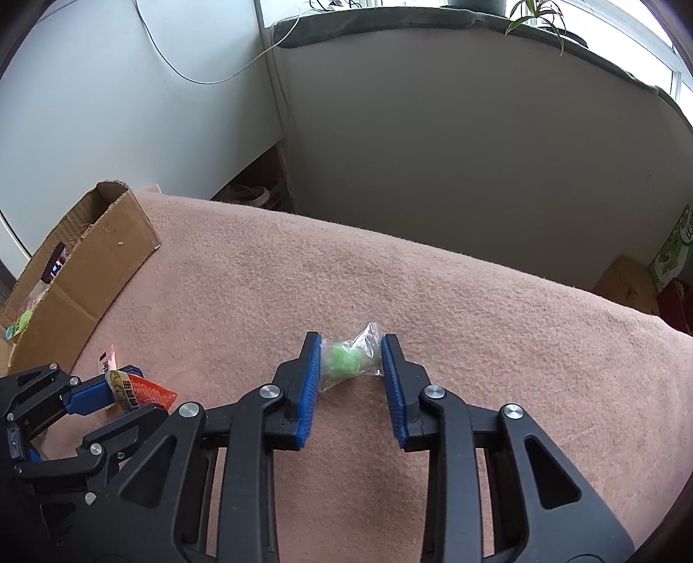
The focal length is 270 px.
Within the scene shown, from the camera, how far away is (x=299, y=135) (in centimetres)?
61.4

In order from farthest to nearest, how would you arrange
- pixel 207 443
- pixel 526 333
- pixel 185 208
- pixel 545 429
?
pixel 185 208 → pixel 526 333 → pixel 545 429 → pixel 207 443

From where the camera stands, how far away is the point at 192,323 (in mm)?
146

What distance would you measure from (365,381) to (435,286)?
0.217 feet

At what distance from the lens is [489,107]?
0.378 m

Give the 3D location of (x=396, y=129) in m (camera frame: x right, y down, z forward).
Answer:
(0.102, -0.306, 0.503)

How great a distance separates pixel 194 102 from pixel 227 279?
0.433m

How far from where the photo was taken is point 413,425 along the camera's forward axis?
0.223ft

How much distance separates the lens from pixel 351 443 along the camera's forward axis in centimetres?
10.0

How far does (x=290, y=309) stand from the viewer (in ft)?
0.481

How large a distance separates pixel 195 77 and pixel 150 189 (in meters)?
0.231

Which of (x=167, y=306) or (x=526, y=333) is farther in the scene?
(x=167, y=306)

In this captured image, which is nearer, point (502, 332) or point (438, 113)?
point (502, 332)

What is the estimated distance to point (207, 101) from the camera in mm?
387

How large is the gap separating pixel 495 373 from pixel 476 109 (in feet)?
1.609

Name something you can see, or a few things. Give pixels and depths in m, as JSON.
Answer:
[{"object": "green candy", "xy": [344, 360], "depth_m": 0.117}, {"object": "jelly cup", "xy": [139, 392], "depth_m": 0.095}]

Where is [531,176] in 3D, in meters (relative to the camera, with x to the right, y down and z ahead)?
(0.383, -0.204, 0.435)

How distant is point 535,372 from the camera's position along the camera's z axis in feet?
0.347
